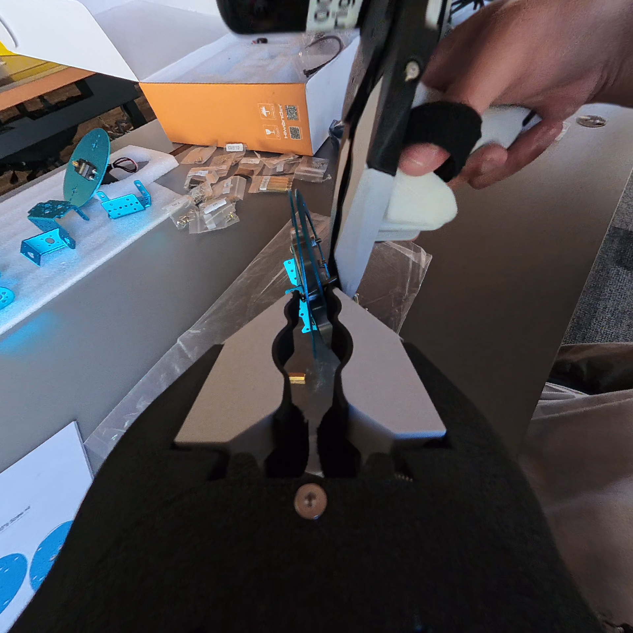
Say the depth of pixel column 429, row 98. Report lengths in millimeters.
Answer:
About 135 mm from the camera.
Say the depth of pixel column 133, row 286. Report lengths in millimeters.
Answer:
About 295 mm from the camera.
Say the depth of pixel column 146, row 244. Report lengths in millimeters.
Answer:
About 331 mm from the camera.
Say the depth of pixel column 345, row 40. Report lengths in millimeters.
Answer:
About 436 mm from the camera.
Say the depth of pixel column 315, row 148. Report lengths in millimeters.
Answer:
About 395 mm from the camera.
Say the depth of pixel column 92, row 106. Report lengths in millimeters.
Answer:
About 926 mm from the camera.
